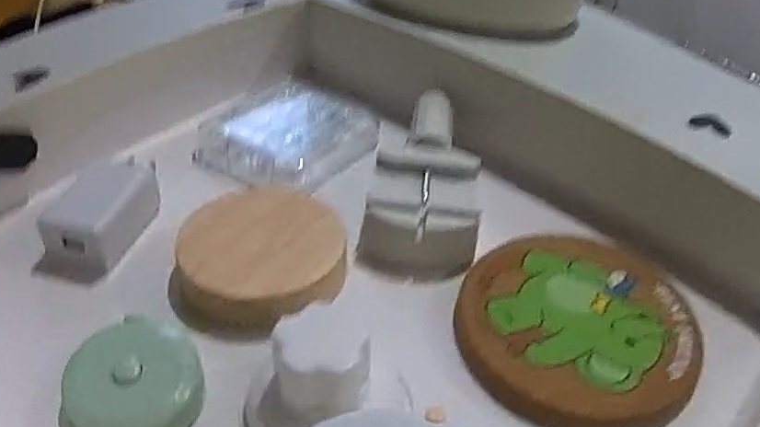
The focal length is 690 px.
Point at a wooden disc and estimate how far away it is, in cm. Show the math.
Position in the image: (260, 241)
Opposite edges: (175, 298), (338, 216)
Span in pixels = √((338 − 175)² + (298 − 216)²) = 182 px
Real span ≈ 7.3 cm
Distance = focal length × real span / span in pixels = 690 × 7.3 / 182 = 27.7 cm
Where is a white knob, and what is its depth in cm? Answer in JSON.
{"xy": [316, 370], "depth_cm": 19.5}
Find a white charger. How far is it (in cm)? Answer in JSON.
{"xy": [99, 218], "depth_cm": 25.8}
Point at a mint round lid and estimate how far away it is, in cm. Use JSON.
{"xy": [132, 384], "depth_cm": 21.3}
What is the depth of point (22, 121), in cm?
28.5
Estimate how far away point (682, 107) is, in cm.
42.0
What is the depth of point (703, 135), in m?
0.393
